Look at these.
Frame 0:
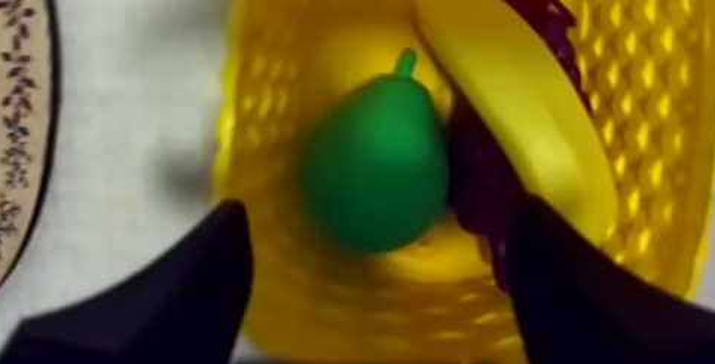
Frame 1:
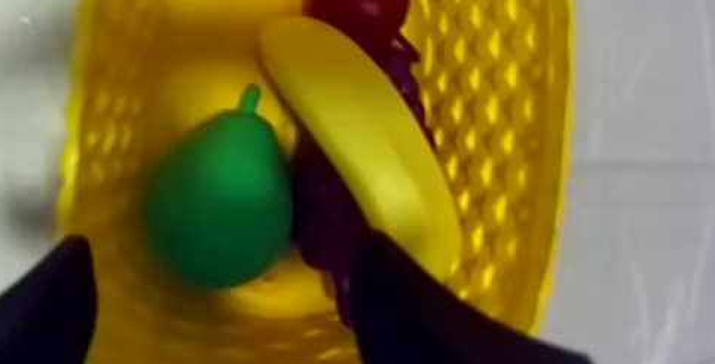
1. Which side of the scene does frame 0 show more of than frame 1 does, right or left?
Left.
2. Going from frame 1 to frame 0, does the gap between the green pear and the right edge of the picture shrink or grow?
Shrink.
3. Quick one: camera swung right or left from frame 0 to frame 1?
Right.
